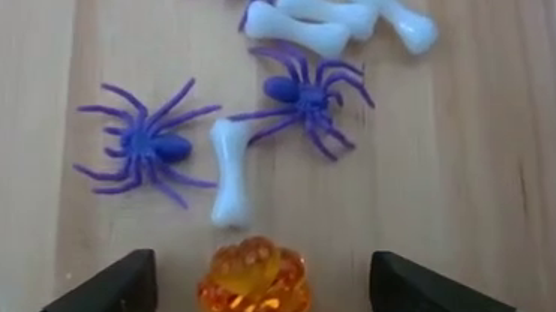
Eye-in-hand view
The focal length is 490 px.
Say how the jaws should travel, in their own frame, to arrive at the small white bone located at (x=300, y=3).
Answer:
1.0cm right, 5.7cm up, 3.1cm forward
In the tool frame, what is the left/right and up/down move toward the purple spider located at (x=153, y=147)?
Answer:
2.6cm left, 2.5cm up
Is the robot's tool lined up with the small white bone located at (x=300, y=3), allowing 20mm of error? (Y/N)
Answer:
N
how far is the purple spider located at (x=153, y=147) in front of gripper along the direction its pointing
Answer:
1.3cm
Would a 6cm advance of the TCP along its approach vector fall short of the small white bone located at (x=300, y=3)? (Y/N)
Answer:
N
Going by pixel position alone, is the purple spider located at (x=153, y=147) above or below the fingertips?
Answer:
above
